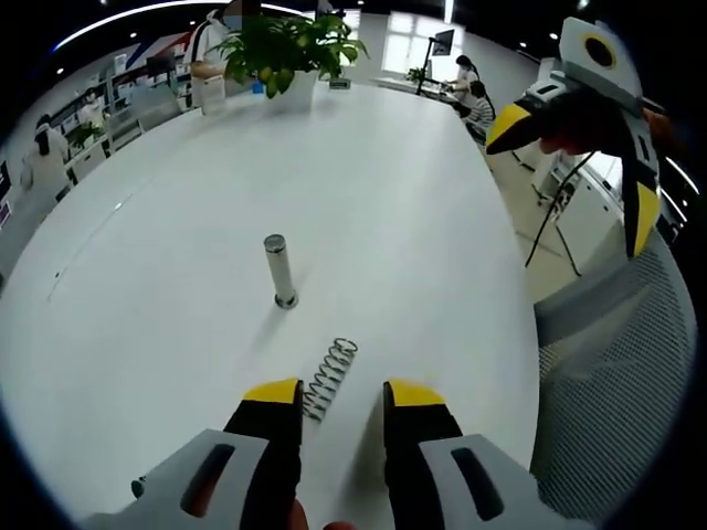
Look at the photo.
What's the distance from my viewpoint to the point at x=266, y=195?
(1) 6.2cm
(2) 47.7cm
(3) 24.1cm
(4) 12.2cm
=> (3)
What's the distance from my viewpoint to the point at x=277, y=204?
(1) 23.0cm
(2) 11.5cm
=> (1)
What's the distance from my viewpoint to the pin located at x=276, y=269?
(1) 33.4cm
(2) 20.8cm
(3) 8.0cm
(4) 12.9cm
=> (4)
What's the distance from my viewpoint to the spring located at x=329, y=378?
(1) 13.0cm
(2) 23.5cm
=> (1)
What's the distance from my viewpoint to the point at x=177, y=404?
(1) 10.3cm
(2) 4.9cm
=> (1)
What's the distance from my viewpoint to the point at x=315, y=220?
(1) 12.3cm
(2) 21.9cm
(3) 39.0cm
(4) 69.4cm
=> (2)
